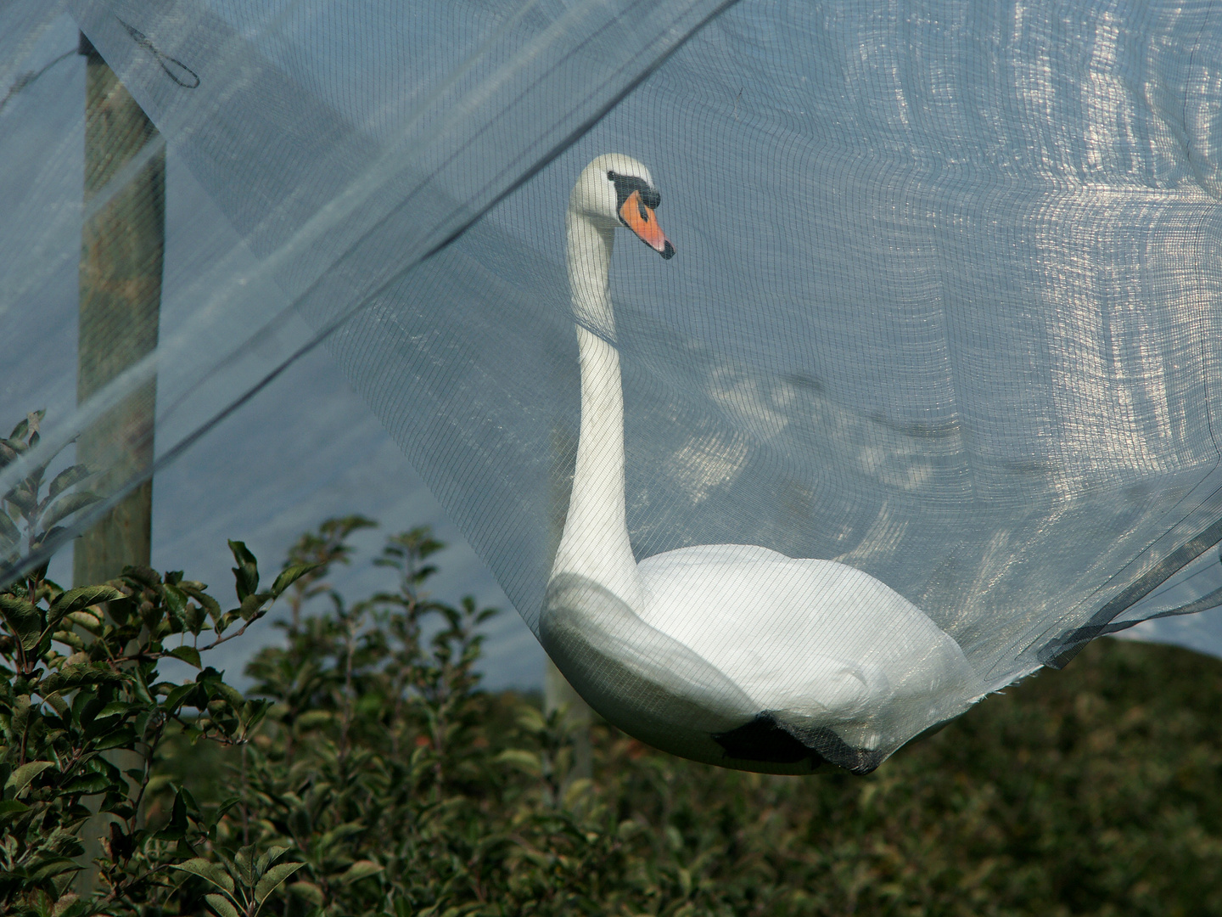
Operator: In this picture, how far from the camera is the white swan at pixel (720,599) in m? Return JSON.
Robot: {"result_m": 2.1}
